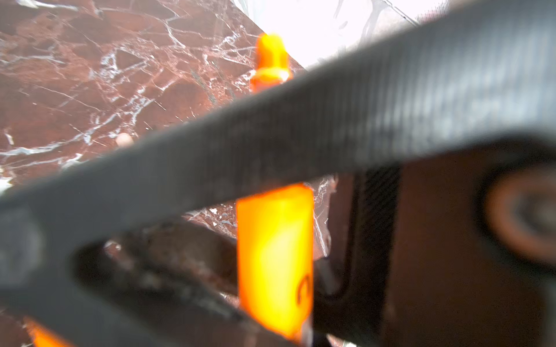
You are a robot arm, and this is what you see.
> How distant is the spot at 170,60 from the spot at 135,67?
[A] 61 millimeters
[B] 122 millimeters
A
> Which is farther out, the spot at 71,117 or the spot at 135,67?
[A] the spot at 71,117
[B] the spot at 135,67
B
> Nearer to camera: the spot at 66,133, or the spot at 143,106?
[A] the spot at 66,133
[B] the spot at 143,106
A
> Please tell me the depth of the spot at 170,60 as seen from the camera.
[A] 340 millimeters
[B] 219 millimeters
A
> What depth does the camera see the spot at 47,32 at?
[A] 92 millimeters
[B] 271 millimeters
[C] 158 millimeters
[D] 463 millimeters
B
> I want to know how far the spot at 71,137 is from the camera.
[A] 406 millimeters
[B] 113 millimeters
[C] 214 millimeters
C
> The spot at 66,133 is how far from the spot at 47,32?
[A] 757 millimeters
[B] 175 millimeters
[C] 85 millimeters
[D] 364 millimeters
B
